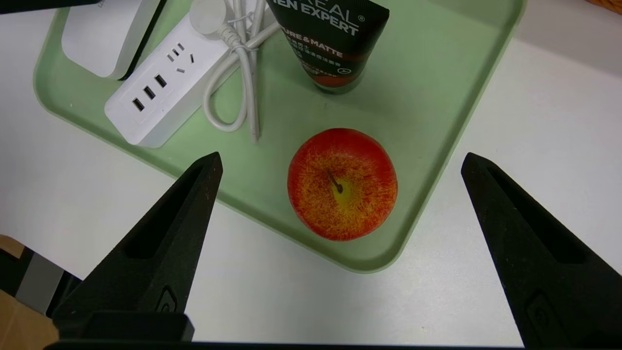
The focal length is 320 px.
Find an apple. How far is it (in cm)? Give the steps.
Location: (342, 179)
Opposite edges: (317, 134), (366, 234)
Span in pixels = √((366 - 317)² + (234 - 134)²) = 111 px
Actual span ≈ 7.3 cm
Distance from the camera = focal length · actual span / span in pixels = 320 · 7.3 / 111 = 21.0 cm
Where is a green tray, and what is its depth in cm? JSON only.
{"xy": [409, 106], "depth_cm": 25.9}
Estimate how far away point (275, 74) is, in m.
0.276
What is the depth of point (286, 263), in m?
0.281
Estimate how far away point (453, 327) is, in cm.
26.0
